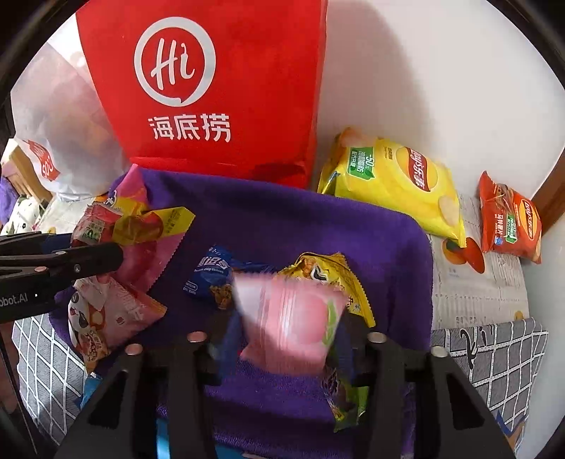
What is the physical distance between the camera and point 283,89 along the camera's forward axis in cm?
12.0

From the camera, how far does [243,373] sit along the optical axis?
13.8cm

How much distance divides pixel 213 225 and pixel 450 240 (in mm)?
271

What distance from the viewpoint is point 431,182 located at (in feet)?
0.66

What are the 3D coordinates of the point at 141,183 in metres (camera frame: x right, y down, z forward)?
(-0.136, -0.053, 0.166)

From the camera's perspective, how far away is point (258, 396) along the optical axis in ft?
0.42

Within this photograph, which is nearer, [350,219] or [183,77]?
[183,77]

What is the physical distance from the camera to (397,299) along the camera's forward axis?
158mm

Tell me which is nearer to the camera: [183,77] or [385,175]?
[183,77]

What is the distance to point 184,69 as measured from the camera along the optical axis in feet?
0.36

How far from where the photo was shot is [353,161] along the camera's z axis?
197 millimetres

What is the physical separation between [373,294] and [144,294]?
0.19 m

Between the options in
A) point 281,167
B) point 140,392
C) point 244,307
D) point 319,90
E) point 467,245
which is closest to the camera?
point 140,392

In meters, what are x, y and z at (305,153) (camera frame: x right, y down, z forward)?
(0.016, -0.071, 0.167)

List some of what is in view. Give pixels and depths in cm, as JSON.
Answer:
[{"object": "purple cloth", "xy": [317, 226], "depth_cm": 20.0}, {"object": "red bag", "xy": [219, 88], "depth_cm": 12.5}, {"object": "yellow packet", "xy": [328, 272], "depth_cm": 13.2}, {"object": "pink peach packet", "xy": [290, 317], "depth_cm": 9.3}]

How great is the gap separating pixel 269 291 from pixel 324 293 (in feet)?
0.09

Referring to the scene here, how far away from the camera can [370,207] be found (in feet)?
0.60

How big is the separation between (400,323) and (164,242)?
212 mm
